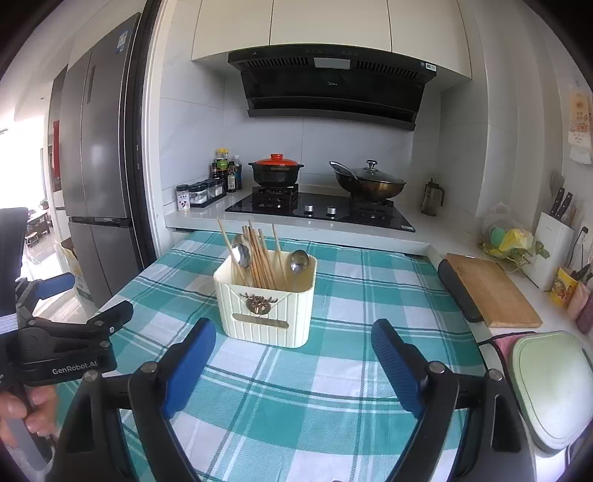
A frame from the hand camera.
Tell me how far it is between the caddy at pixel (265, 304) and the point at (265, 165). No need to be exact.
approximately 28 in
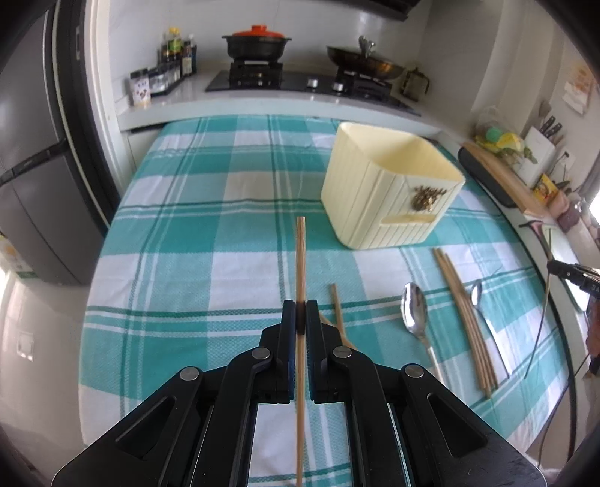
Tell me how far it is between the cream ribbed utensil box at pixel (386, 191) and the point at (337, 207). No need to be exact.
approximately 3 in
